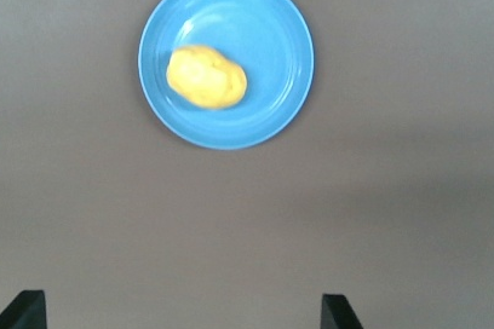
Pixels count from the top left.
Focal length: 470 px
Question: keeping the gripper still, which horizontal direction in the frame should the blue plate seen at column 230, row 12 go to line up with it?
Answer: left

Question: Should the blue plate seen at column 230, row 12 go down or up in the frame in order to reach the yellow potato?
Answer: down

